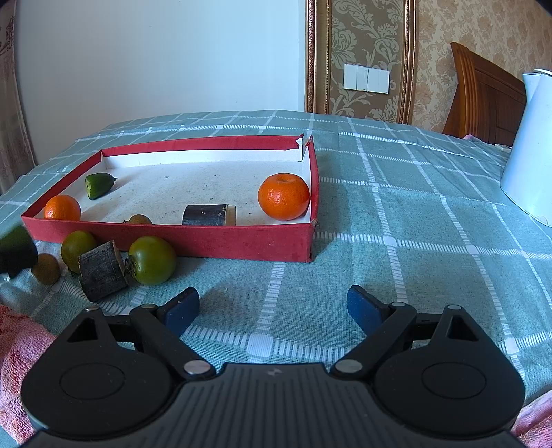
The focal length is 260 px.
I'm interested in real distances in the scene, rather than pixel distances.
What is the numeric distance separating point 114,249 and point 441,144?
60.4cm

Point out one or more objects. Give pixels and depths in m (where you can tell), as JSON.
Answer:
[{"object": "checked tablecloth", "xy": [413, 248], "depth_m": 0.198}, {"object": "dark cylinder", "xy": [209, 215], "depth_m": 0.177}, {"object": "red tray", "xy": [242, 238], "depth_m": 0.172}, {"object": "small brownish fruit", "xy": [47, 269]}, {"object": "dark stump", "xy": [102, 271], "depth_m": 0.142}]

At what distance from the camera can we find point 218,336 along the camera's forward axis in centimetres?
13.7

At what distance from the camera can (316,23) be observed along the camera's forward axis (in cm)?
60.7

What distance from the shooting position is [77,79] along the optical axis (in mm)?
658

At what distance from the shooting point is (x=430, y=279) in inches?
6.64

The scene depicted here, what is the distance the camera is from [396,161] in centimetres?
35.3

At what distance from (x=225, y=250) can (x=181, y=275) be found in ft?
0.124

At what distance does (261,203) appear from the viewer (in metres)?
0.222

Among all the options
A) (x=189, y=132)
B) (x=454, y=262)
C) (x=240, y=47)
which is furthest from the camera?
(x=240, y=47)

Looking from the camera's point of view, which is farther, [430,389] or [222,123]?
[222,123]

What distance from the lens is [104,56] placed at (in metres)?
0.636

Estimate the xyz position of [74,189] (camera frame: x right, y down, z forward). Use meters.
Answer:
(-0.276, -0.056, 0.276)

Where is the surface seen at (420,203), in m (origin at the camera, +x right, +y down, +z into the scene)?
(0.165, -0.030, 0.257)

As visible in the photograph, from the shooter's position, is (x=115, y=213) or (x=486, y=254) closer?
(x=486, y=254)

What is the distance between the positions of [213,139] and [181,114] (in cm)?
40.9

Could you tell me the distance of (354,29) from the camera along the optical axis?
623mm

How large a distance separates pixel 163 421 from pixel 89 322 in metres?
0.057
